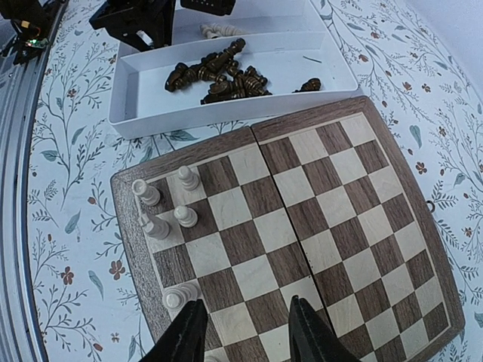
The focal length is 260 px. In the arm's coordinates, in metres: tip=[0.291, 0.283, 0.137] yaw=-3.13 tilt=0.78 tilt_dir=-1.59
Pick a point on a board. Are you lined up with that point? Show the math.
Board: pixel (309, 204)
Where the gripper would land if lowered straight down: (242, 289)
Gap right in the image ≈ 0.059 m
Gap up in the image ≈ 0.069 m
Image right, in the arm's axes = (cos(yaw), sin(yaw)) = (cos(-3.13), sin(-3.13)) = (-1.000, -0.012)
Image up, in the arm's axes = (-sin(yaw), cos(yaw)) = (0.012, -1.000)
Move = gap right · image right + gap up · image up = 0.059 · (-1.000, -0.012) + 0.069 · (0.012, -1.000) = (-0.058, -0.070) m
Target = tip + move = (0.291, 0.283) + (-0.058, -0.070) = (0.233, 0.213) m
Distance to move = √((-0.058)² + (-0.070)²) = 0.091 m
Lined up (within 0.02 m)? 0.091 ≥ 0.02, so no
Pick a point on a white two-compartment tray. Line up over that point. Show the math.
White two-compartment tray: pixel (289, 33)
Where the gripper would land if lowered straight down: (242, 289)
Gap right in the image ≈ 0.063 m
Gap up in the image ≈ 0.282 m
Image right, in the arm's axes = (cos(yaw), sin(yaw)) = (cos(-3.13), sin(-3.13)) = (-1.000, -0.012)
Image up, in the arm's axes = (-sin(yaw), cos(yaw)) = (0.012, -1.000)
Move = gap right · image right + gap up · image up = 0.063 · (-1.000, -0.012) + 0.282 · (0.012, -1.000) = (-0.060, -0.283) m
Target = tip + move = (0.291, 0.283) + (-0.060, -0.283) = (0.231, 0.000) m
Distance to move = √((-0.060)² + (-0.283)²) = 0.289 m
Already lined up (within 0.02 m)? 0.289 ≥ 0.02, so no
